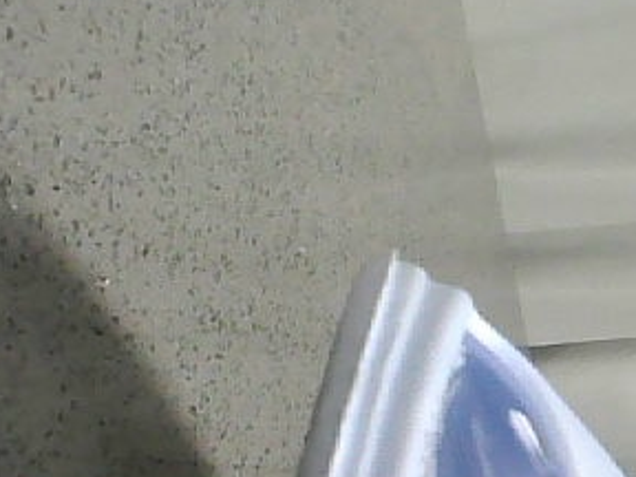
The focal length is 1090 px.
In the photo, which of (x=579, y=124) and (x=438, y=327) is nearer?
(x=438, y=327)

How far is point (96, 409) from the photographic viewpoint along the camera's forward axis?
246mm

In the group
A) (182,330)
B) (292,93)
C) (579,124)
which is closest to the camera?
(182,330)

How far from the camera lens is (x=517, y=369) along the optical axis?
15.5cm

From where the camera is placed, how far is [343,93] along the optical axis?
1.411ft

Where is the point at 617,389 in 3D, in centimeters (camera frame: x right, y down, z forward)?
(25.3, 12.8, 91.1)

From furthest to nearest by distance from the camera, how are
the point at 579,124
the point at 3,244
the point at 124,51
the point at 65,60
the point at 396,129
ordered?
the point at 579,124 > the point at 396,129 > the point at 124,51 > the point at 65,60 > the point at 3,244

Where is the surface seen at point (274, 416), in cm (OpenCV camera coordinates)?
(-1.4, 5.8, 35.0)

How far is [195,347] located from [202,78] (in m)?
0.076

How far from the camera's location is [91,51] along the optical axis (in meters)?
0.253

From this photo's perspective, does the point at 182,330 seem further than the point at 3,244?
Yes

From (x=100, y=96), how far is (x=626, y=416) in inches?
30.20

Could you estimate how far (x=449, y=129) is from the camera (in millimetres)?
618

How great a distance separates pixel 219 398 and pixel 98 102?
3.87 inches

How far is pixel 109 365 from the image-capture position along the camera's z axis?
0.828 ft

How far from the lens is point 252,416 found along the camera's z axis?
1.090 ft

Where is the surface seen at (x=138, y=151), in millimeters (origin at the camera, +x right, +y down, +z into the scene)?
(-44, -21, 271)

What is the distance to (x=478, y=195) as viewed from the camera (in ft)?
2.264

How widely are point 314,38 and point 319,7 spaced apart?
13 mm

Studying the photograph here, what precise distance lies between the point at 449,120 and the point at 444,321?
1.695 ft

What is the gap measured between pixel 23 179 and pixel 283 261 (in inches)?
5.81

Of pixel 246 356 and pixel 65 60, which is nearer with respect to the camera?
pixel 65 60

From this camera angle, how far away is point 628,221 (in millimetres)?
754
